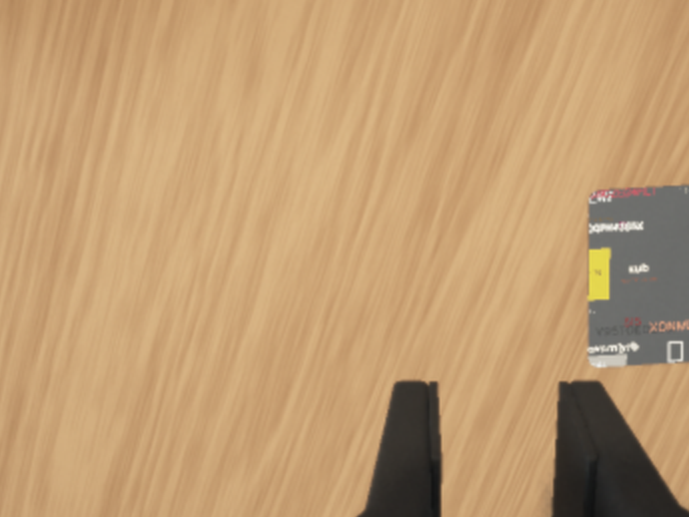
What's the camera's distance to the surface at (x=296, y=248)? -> The depth is 9.2 in.
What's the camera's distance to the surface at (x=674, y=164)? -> The depth is 8.6 in.
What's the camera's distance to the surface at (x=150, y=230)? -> The depth is 9.3 in.
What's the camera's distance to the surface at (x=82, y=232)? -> The depth is 9.3 in.
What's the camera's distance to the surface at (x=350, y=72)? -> The depth is 8.6 in.
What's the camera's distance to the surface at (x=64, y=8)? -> The depth is 8.6 in.
